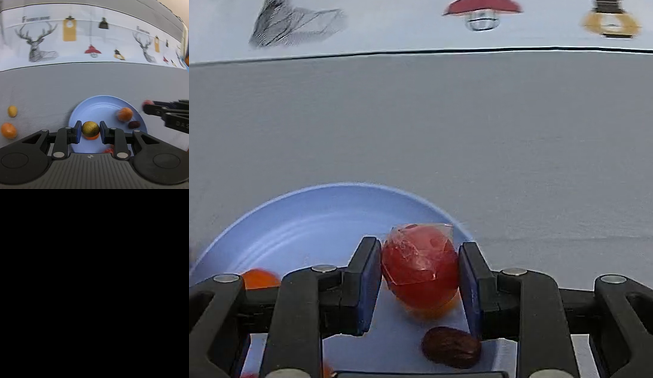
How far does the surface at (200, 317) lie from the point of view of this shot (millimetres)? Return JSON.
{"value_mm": 84}
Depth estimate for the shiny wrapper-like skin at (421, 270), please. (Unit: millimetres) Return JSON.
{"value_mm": 140}
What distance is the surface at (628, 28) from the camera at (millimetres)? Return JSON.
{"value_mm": 405}
